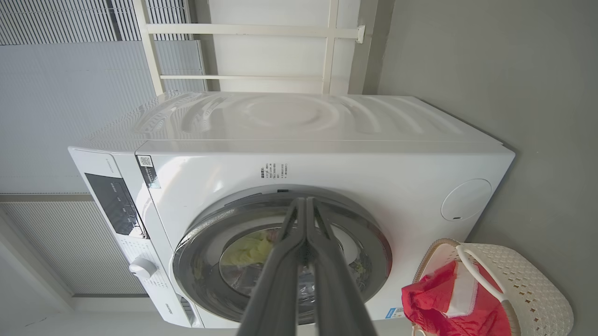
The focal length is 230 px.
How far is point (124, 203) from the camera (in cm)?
40.3
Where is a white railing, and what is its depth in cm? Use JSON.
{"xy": [329, 31], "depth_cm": 96.9}
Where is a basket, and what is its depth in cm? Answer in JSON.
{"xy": [536, 306], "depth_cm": 29.1}
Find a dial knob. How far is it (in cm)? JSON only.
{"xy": [142, 267], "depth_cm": 47.0}
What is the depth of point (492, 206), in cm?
45.9
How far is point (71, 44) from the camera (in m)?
0.96
